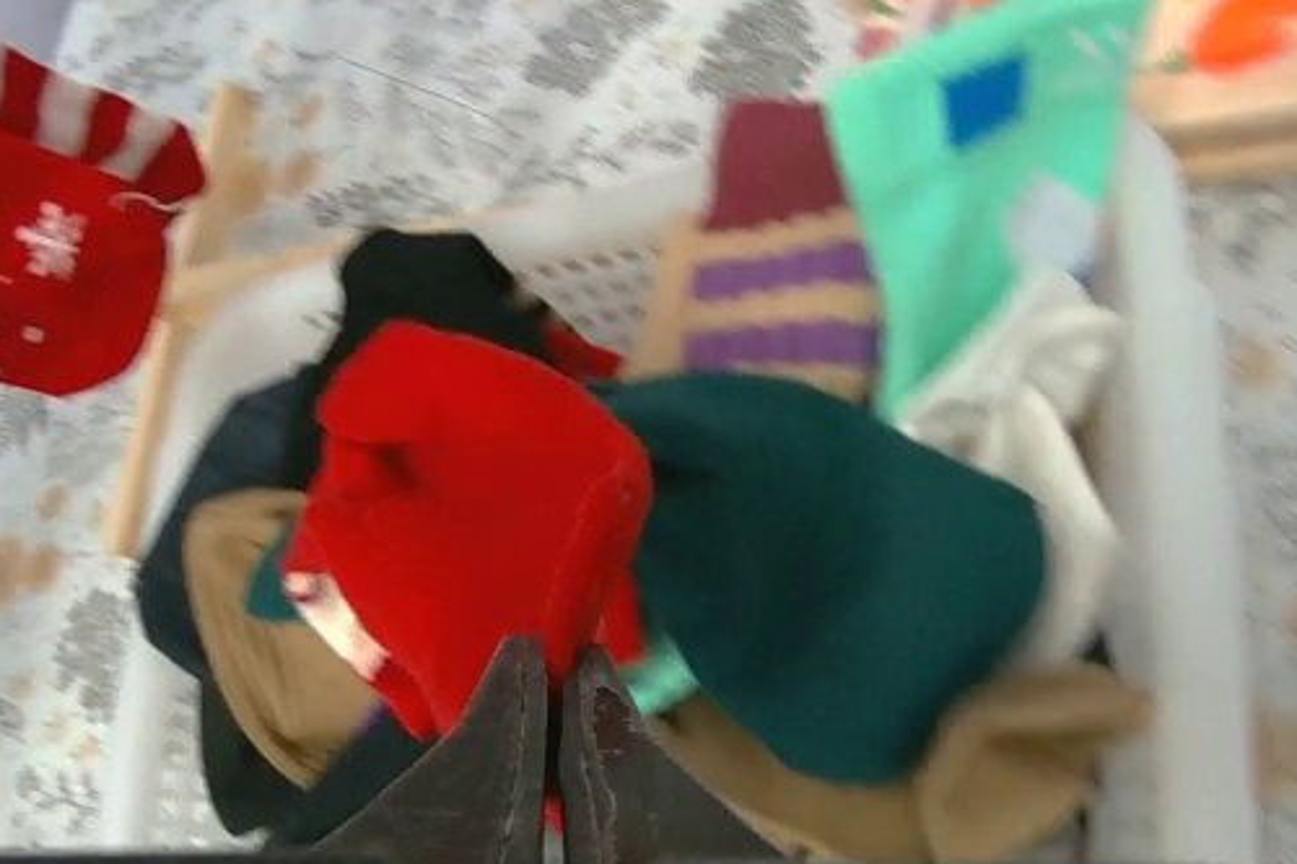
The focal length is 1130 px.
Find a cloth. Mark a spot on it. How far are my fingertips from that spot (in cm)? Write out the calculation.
Where the fingertips would meet: at (559, 670), depth ≈ 14.9 cm
Cloth: at (841, 556), depth ≈ 25.4 cm
Forward = object depth − fingertip depth = 25.4 − 14.9 = 10.5 cm
Right of the fingertips ≈ 6.3 cm
Down from the fingertips ≈ -1.3 cm
Distance = √(forward² + right² + down²) = √(10.5² + 6.3² + (-1.3)²) = 12.3 cm
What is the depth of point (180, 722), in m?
0.414
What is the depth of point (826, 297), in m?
0.288
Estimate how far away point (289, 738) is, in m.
0.419
